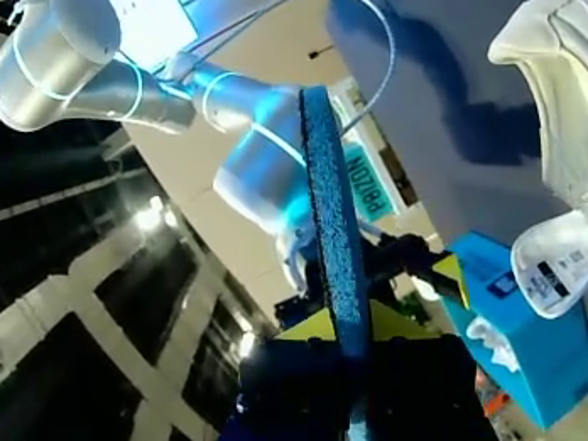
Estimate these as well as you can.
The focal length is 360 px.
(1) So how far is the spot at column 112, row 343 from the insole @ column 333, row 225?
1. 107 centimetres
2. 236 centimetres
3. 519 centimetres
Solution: 3
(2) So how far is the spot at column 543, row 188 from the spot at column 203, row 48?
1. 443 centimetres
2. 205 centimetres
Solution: 2
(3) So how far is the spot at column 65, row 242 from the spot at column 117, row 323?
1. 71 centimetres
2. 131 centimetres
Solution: 2
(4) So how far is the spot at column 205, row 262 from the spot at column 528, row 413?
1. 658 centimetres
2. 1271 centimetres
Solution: 1
